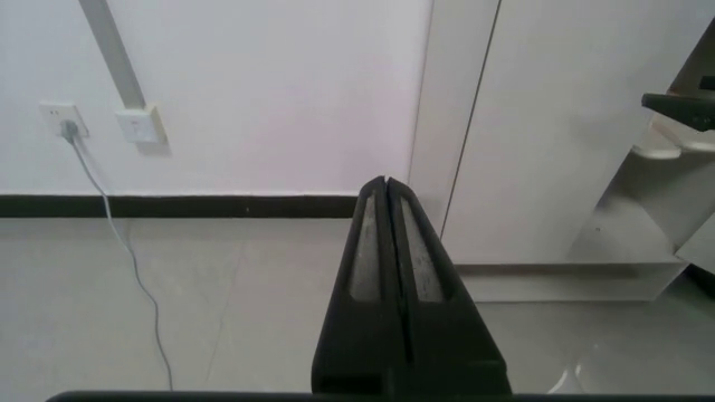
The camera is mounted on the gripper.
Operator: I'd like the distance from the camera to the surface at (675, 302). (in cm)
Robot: Estimated at 88.5 cm.
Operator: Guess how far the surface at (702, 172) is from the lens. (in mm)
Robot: It's 693 mm away.
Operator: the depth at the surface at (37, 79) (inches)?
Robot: Looks like 29.0 in.
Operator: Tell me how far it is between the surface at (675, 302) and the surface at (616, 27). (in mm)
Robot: 790 mm or so.
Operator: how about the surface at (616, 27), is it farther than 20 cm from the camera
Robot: Yes
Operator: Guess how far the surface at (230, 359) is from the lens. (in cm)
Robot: Somewhere near 73.4 cm.
